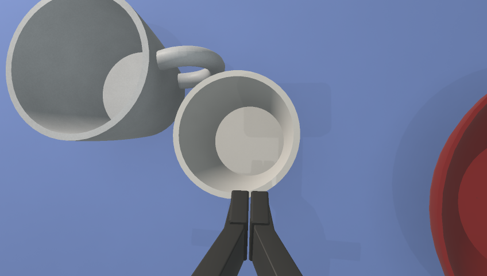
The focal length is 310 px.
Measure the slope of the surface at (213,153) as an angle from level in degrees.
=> 82°
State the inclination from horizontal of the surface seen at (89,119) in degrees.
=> 83°
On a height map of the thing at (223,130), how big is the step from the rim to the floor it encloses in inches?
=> 2 inches
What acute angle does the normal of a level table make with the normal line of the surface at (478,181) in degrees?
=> 0°
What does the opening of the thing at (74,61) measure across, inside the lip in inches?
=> 3 inches
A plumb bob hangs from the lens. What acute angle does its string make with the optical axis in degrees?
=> 10°
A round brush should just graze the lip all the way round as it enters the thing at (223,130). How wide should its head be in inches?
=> 2 inches
